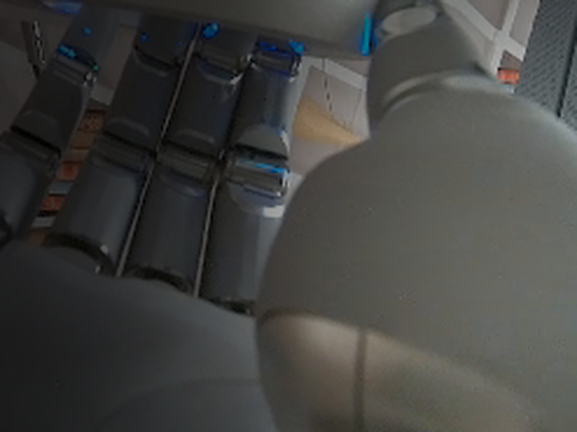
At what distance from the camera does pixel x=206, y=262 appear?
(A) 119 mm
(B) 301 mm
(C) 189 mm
A
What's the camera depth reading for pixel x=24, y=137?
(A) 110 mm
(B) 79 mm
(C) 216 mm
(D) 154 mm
A
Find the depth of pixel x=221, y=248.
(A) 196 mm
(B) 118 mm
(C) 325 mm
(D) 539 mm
B
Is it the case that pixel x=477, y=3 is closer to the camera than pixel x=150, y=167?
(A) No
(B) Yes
A
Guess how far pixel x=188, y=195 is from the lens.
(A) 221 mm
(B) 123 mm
B
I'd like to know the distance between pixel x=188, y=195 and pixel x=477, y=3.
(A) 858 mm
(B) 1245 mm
A
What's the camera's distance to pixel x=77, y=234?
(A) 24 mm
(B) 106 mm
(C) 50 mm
B
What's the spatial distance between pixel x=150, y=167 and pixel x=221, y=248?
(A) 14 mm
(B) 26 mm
B
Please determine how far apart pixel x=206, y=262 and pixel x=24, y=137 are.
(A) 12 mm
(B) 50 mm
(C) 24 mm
B
